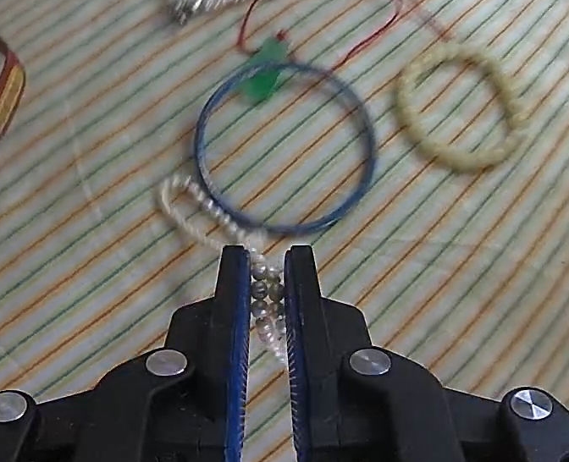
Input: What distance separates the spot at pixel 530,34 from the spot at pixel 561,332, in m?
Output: Roughly 0.144 metres.
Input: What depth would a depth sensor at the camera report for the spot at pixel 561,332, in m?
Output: Roughly 0.189 metres.
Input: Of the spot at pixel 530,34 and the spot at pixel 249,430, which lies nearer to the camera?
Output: The spot at pixel 249,430.
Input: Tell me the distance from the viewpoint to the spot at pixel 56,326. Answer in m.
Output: Roughly 0.177 metres.
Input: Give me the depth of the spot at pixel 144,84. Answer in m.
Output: Roughly 0.203 metres.
